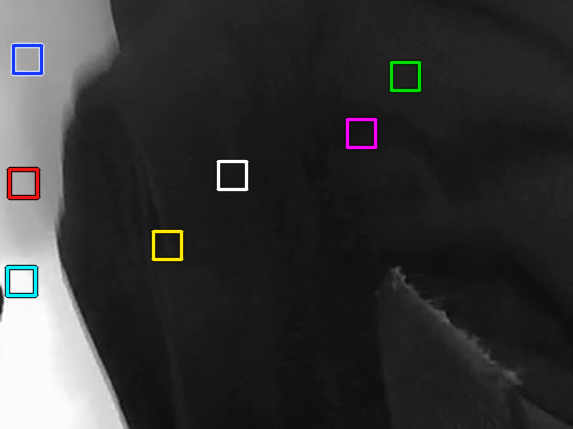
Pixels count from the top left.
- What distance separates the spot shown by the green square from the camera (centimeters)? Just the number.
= 21.0
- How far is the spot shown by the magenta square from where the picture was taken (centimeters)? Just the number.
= 20.7
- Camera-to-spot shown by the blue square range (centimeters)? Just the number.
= 18.6
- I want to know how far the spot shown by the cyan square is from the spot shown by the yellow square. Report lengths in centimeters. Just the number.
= 5.1
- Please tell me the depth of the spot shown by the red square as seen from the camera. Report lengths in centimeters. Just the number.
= 19.7
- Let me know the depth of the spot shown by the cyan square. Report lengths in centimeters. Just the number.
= 20.7
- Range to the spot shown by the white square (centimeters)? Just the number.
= 19.0
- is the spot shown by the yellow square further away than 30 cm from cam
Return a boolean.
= False
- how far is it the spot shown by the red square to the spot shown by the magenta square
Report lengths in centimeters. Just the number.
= 9.3
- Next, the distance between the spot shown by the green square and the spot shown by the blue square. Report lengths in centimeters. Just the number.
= 10.2
